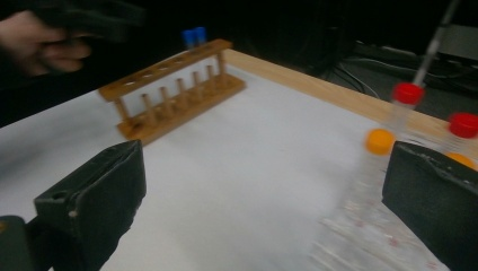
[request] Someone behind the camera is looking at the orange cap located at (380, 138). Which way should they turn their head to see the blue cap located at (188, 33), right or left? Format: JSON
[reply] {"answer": "left"}
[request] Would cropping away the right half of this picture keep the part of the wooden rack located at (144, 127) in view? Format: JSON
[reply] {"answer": "yes"}
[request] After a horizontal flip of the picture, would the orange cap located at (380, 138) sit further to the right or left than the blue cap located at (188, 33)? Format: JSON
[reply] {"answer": "left"}
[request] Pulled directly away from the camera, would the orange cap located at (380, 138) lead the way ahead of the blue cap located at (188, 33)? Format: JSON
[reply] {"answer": "no"}
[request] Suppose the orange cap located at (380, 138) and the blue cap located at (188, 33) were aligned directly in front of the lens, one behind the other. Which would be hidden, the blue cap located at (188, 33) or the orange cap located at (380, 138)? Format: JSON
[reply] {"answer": "the blue cap"}
